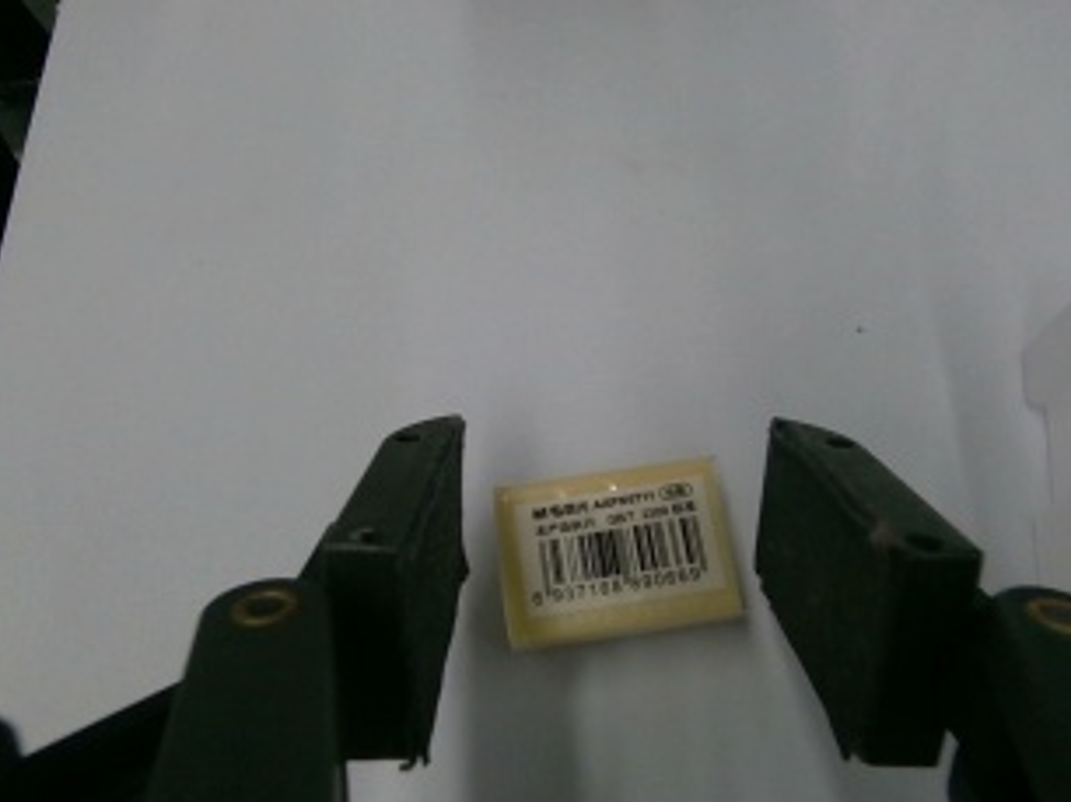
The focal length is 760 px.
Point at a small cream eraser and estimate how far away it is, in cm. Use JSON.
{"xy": [617, 558], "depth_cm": 10.6}
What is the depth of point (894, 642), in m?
0.067
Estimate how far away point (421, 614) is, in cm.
7.5
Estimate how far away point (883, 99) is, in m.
0.147
